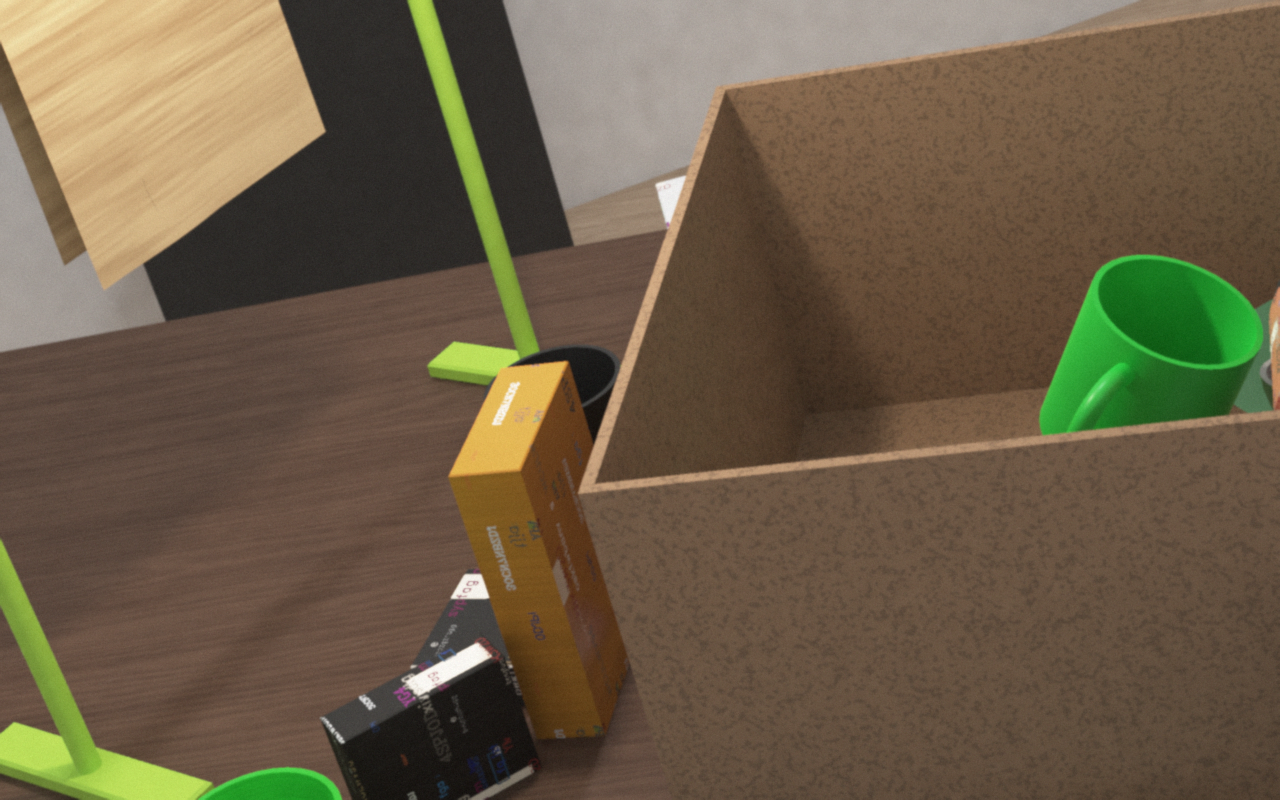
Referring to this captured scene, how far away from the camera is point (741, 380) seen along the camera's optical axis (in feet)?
4.30

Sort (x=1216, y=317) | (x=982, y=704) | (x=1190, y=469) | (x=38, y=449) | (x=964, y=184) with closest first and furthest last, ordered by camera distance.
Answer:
(x=1190, y=469) < (x=982, y=704) < (x=1216, y=317) < (x=964, y=184) < (x=38, y=449)

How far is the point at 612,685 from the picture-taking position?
1263 mm

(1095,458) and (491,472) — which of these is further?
(491,472)

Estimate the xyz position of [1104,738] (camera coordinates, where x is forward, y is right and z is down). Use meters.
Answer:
(1.051, 0.201, 0.146)

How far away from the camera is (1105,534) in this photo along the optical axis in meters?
0.99

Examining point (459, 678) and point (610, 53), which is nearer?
point (459, 678)

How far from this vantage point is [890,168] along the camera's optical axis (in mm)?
1361

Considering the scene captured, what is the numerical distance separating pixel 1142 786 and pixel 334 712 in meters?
0.39

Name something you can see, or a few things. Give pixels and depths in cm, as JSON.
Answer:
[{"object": "mug", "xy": [1165, 325], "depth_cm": 115.9}]

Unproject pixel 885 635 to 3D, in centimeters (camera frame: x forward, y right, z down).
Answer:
(104.1, 10.5, 10.1)

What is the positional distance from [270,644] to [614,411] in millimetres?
396

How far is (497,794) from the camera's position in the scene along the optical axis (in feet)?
4.03

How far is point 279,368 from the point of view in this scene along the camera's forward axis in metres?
1.69

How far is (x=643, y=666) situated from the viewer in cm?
107.4

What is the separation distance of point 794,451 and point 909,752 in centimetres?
36.7

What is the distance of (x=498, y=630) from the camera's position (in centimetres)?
130.1

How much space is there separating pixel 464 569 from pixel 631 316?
0.922 ft
